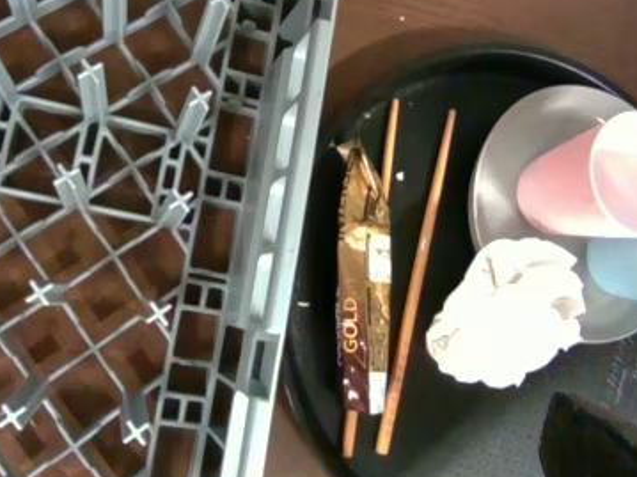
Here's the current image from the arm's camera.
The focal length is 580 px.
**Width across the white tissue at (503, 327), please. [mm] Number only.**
73

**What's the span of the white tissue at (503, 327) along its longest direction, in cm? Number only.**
10.3

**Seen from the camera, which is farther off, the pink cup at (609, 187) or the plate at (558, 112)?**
plate

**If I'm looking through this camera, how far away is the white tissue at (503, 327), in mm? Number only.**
351

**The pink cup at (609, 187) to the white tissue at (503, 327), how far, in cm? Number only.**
10.3

